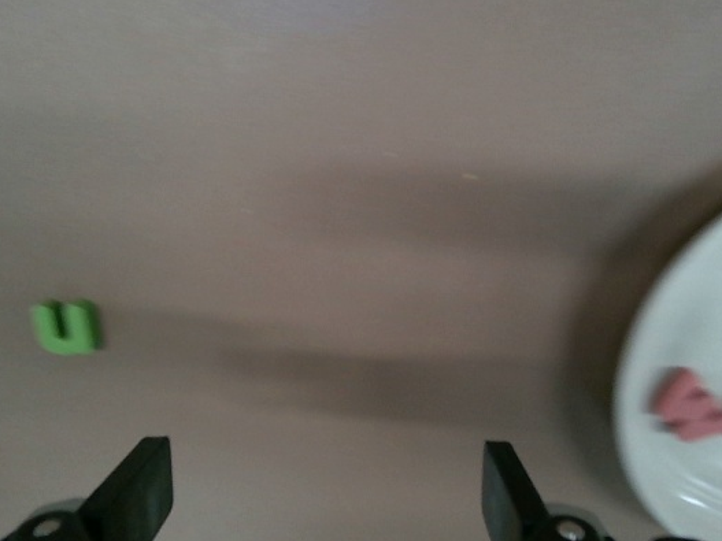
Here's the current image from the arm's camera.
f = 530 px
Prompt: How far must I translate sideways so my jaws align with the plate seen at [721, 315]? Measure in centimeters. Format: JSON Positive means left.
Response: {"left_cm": -16.4}

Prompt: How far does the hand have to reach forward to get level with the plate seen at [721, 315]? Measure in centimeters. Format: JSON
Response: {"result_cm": 6.4}

